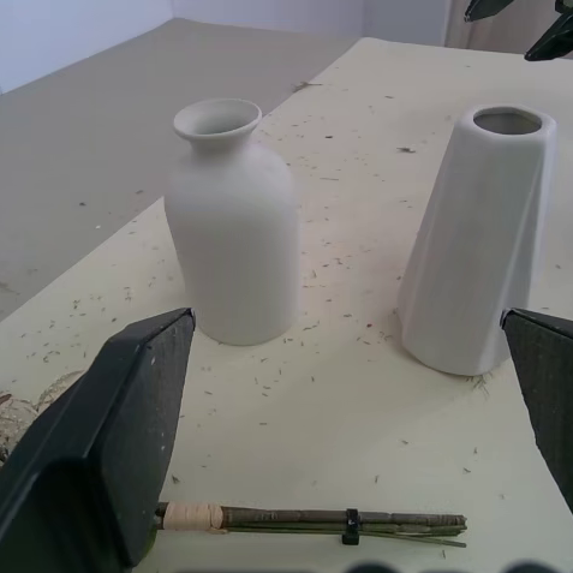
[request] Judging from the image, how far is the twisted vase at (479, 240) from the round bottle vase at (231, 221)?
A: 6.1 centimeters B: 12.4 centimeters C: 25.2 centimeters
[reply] B
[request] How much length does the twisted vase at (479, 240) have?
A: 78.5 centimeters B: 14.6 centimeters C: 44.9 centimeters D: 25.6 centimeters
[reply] B
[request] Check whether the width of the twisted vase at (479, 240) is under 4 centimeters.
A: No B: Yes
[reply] A
